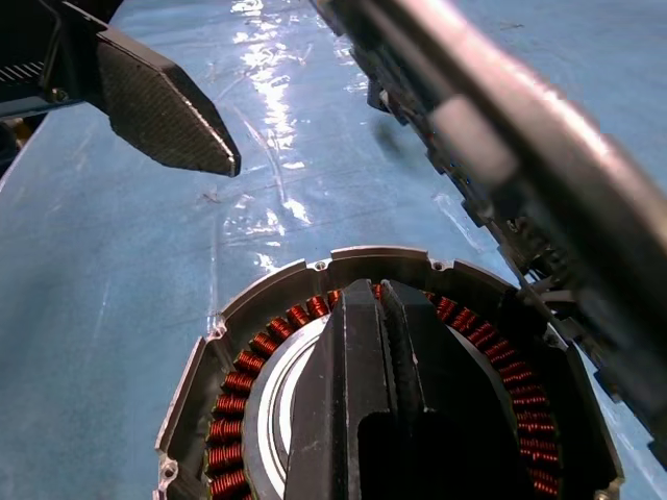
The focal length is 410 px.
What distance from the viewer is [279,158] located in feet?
0.788

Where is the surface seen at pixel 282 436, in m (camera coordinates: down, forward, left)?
(0.040, 0.088, 0.010)

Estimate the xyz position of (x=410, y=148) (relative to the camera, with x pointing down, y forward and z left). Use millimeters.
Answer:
(-57, 234, -45)

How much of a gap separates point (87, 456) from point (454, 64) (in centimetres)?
14.7

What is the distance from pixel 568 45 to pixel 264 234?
30.9cm

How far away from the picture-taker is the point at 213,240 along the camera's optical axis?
19.5cm

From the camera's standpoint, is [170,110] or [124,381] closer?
[170,110]

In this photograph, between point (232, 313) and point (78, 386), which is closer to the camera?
point (232, 313)

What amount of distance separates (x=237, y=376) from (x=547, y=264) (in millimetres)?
74

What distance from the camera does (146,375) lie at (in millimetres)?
145

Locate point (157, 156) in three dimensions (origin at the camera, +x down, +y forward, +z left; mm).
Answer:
(-27, 119, 50)

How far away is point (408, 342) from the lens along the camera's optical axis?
0.069 metres

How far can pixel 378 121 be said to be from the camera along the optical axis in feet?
0.855

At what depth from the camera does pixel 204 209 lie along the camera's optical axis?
0.211 metres

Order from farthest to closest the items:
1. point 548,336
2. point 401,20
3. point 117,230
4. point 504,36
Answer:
point 504,36
point 117,230
point 548,336
point 401,20

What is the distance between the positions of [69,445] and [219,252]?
0.090m

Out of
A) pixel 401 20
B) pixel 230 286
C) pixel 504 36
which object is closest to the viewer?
pixel 401 20

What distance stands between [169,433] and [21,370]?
0.100 m

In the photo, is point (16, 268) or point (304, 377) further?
point (16, 268)

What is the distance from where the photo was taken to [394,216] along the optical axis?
0.638 feet

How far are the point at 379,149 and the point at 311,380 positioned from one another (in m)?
0.189

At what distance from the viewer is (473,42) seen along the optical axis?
0.197 ft

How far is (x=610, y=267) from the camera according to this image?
0.049m
